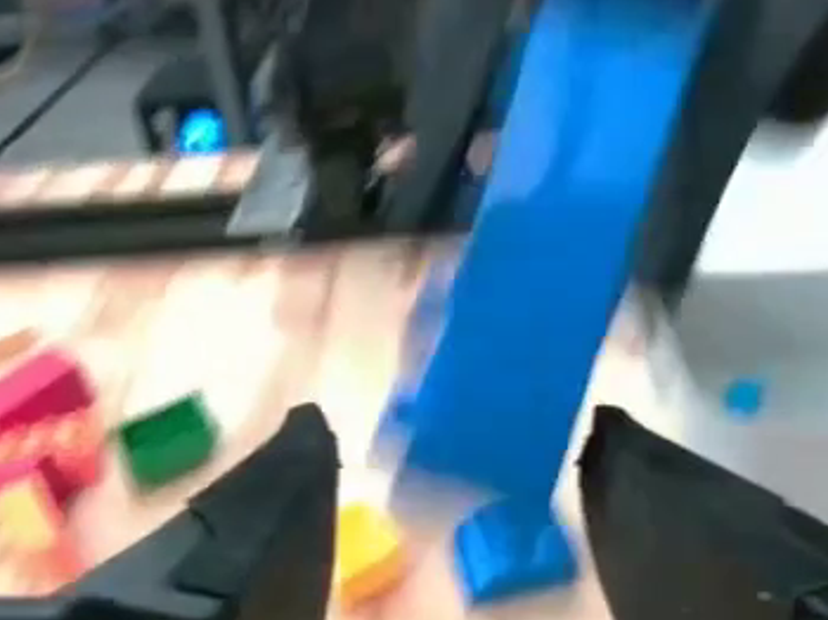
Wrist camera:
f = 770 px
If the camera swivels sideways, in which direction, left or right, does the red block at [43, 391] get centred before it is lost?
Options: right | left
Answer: left
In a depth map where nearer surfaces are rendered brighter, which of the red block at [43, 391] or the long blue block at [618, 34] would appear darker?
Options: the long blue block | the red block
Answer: the red block
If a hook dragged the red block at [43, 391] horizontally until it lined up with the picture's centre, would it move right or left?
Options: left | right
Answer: right
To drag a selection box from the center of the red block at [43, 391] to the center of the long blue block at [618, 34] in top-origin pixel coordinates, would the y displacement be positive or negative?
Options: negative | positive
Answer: negative
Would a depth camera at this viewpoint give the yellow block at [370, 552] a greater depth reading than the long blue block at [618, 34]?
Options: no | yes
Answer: yes
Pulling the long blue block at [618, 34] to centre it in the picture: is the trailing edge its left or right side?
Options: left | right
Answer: right
